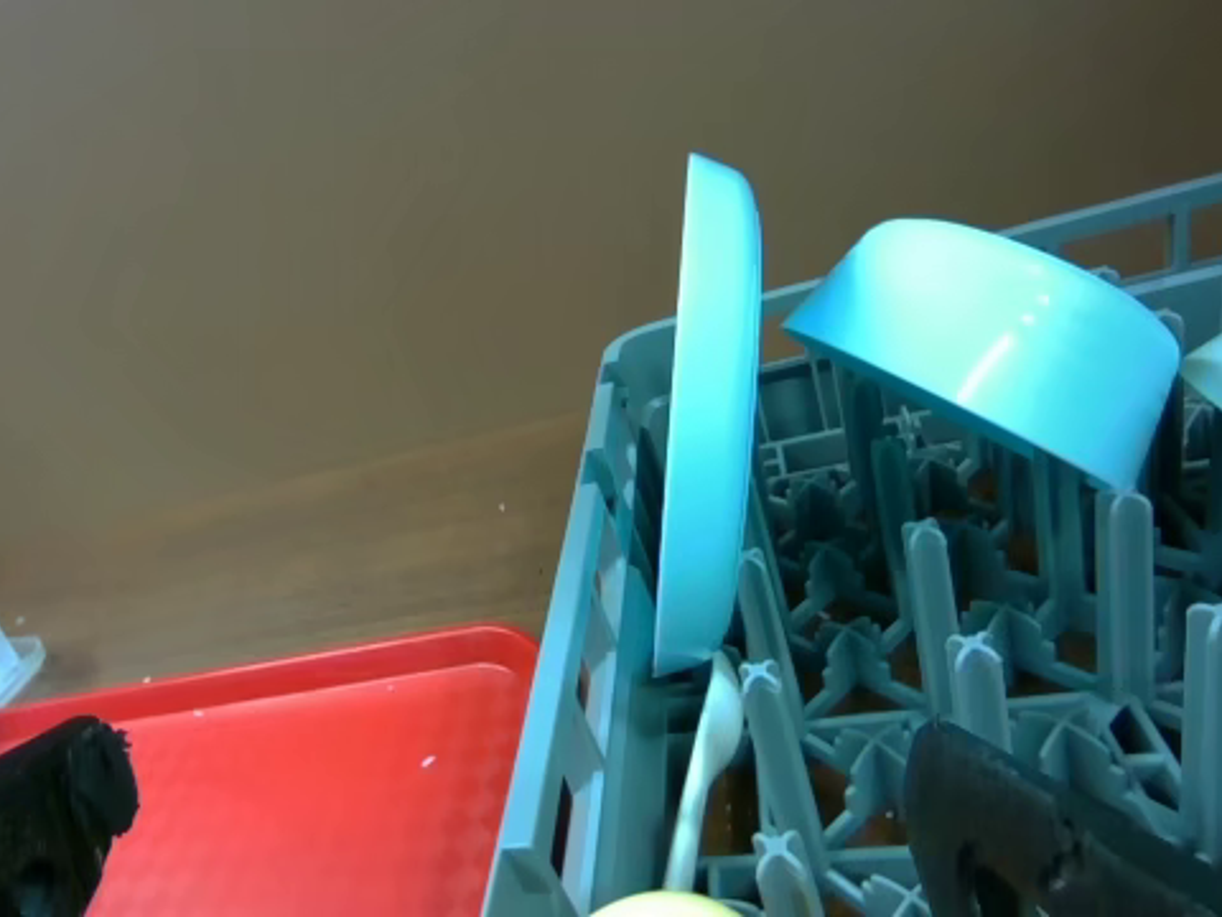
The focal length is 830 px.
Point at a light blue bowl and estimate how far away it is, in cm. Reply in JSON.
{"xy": [1019, 347], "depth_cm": 21.8}
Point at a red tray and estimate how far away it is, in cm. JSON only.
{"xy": [324, 762], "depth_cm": 38.3}
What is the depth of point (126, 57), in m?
0.581
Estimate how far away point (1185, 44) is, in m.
0.462
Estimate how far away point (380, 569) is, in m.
0.531
